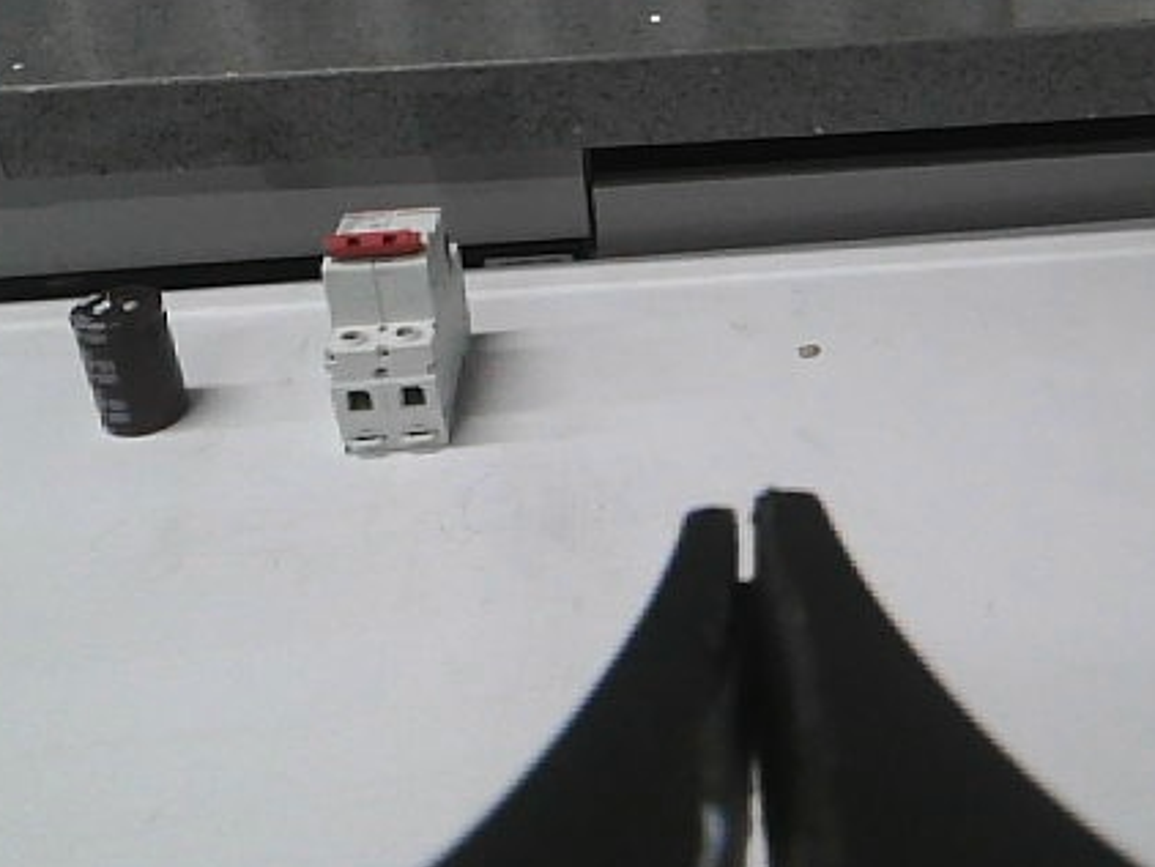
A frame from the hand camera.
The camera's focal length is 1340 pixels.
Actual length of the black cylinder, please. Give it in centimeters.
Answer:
Around 5.2 centimeters.
